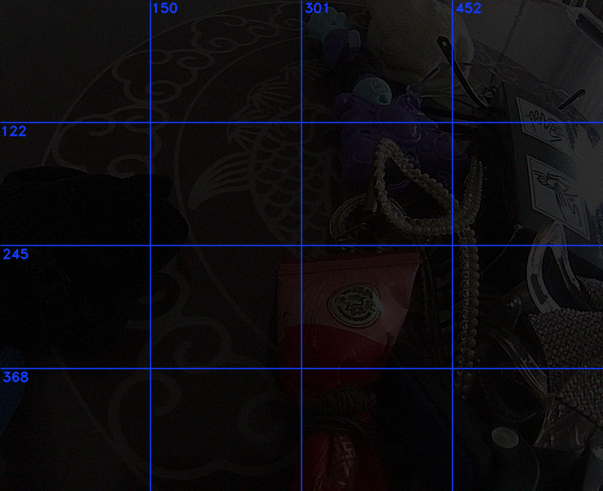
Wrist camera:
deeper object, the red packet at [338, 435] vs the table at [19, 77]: The table.
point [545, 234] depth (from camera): 110 mm.
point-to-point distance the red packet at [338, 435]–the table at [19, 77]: 220 mm.
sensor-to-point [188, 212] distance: 141 mm.
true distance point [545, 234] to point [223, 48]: 182 mm.
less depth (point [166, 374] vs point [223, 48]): Point [166, 374].
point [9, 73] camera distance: 170 mm.
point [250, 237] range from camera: 141 mm.
